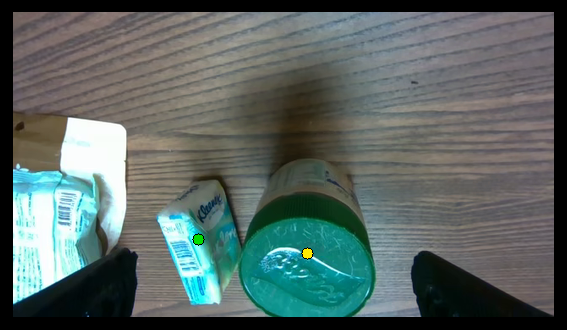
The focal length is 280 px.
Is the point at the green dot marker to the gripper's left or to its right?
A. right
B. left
B
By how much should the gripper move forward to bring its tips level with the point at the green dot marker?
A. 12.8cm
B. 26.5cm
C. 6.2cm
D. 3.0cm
C
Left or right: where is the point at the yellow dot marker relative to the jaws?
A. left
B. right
B
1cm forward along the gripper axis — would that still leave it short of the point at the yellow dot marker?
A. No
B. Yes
B
